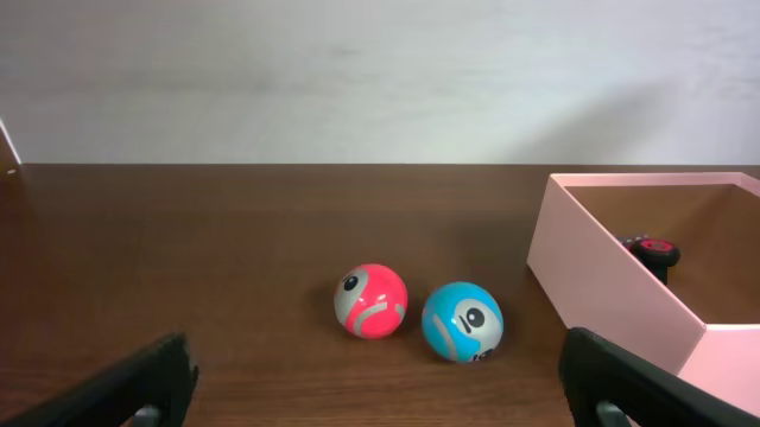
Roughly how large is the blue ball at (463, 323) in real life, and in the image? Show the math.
True span: about 5.6 cm
Edges: (463, 282), (463, 362)
Apparent span = 362 - 282 = 80 px
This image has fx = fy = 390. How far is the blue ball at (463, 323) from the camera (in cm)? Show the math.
Depth = focal length * true span / apparent span = 390 * 5.6 / 80 = 27.3 cm
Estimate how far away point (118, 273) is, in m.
0.38
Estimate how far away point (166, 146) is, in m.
0.60
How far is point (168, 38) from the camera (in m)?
0.53
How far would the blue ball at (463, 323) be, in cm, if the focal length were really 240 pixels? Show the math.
Depth = focal length * true span / apparent span = 240 * 5.6 / 80 = 16.8 cm
